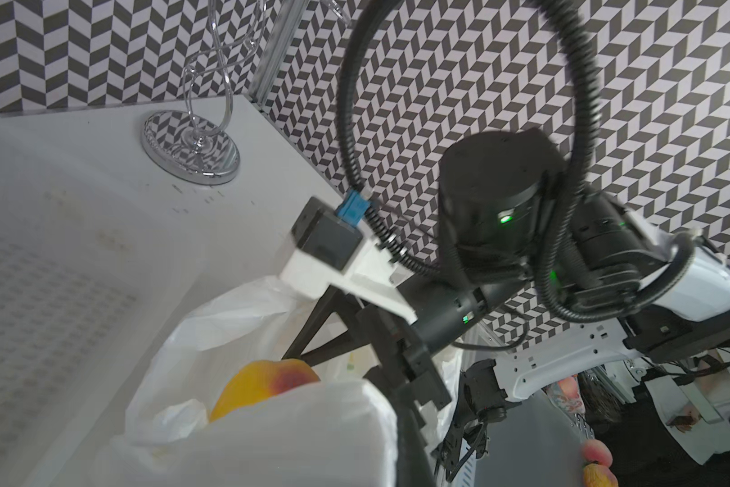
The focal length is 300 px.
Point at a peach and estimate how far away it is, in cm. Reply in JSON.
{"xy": [598, 478], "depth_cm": 63.6}
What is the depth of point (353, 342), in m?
0.227
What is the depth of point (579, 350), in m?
0.403
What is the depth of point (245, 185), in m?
0.573
